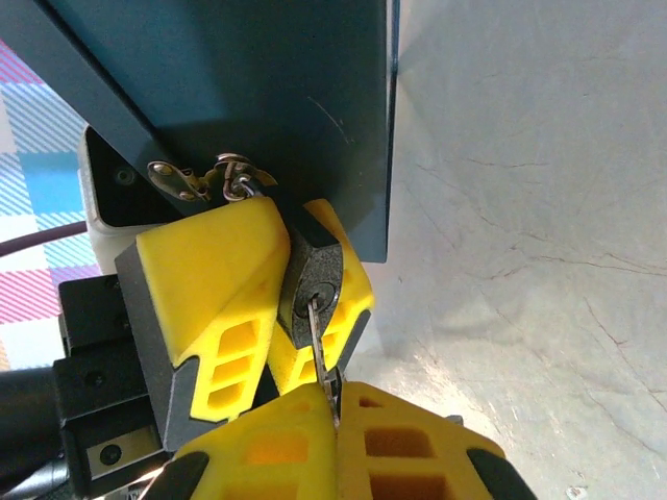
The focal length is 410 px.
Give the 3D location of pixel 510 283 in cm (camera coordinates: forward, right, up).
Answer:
(16.4, 7.3, -1.3)

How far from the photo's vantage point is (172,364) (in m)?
0.09

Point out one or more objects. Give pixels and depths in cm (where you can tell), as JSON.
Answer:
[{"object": "thin grey key", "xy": [317, 335]}, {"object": "tiny dark padlock", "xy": [312, 273], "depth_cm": 9.6}, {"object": "blue painted tin", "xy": [262, 93]}]

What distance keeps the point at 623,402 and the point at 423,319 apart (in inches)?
4.50

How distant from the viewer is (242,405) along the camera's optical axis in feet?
0.38

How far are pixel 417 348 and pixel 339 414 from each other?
0.18 metres

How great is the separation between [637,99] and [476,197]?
0.239ft

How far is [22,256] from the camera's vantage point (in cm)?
59.7

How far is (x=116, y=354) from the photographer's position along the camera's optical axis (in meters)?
0.14

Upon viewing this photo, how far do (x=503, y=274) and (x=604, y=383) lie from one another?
0.05 meters

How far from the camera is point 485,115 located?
0.553ft

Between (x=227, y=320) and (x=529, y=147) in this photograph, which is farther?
(x=529, y=147)

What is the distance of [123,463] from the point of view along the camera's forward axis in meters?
0.13

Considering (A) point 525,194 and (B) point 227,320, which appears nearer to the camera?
(B) point 227,320

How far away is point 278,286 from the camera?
10.0 cm

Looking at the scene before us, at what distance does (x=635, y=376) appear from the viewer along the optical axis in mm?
118

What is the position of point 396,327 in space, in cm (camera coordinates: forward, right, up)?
(26.6, 4.4, -4.9)

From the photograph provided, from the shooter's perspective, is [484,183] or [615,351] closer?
[615,351]
